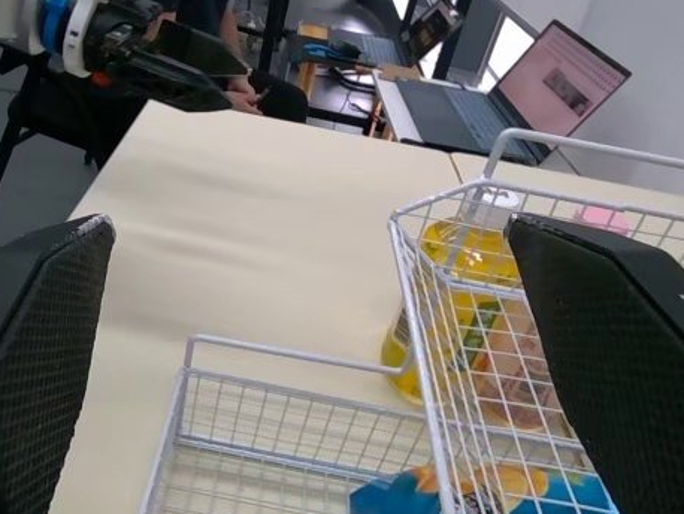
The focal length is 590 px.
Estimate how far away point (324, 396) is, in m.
0.332
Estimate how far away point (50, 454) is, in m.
0.073
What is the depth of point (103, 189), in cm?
54.5
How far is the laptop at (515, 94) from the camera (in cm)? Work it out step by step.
True size ≈ 38.3 cm
Edges: (419, 132), (611, 58)
Size in pixels = √((611 − 419)² + (132 − 58)²) = 206 px
Distance = focal length × true size ÷ size in pixels = 590 × 38.3 ÷ 206 = 109.7 cm
